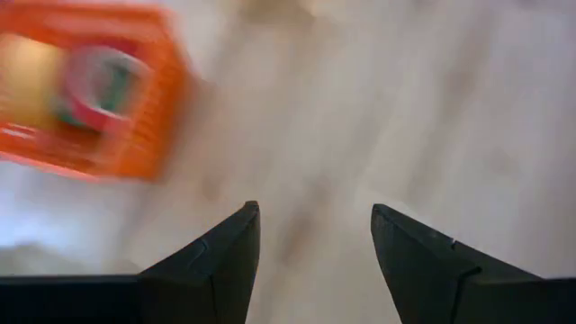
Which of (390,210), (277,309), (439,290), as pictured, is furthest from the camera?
(277,309)

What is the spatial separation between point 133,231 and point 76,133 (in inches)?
3.39

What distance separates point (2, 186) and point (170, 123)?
15.6 centimetres

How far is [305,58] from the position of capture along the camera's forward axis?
21.6 centimetres

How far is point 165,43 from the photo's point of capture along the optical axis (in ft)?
0.610

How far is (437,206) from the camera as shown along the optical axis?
17.3 centimetres

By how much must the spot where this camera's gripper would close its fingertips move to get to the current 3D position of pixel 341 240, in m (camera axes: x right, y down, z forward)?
(0.021, 0.027, 0.069)

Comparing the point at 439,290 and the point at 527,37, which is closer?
the point at 439,290

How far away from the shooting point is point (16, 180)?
0.774 feet

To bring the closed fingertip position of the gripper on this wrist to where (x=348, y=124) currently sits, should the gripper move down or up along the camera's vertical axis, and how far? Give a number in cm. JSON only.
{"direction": "up", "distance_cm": 4.6}

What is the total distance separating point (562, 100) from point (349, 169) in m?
0.134

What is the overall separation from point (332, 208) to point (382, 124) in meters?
0.064

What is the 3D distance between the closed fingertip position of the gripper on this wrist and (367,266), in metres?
0.082

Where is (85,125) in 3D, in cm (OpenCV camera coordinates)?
(-14.9, -2.9, 20.9)

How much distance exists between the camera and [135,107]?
6.74 inches

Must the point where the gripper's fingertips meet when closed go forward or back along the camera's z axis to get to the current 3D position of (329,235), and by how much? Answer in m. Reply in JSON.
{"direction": "forward", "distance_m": 0.071}

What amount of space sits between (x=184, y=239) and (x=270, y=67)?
13.9 cm

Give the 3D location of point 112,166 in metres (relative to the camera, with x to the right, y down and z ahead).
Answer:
(-0.101, 0.001, 0.165)

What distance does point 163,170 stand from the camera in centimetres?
21.4

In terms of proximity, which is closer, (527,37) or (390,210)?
(390,210)

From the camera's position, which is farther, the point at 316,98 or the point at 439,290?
the point at 316,98

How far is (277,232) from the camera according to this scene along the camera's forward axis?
0.187 metres

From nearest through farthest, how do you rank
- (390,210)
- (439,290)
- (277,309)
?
1. (439,290)
2. (390,210)
3. (277,309)

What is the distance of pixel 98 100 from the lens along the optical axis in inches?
7.81

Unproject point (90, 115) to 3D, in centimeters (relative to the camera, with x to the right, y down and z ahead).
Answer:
(-14.0, -3.5, 20.3)

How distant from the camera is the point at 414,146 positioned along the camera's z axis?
18.5 centimetres

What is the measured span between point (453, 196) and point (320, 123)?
0.308 feet
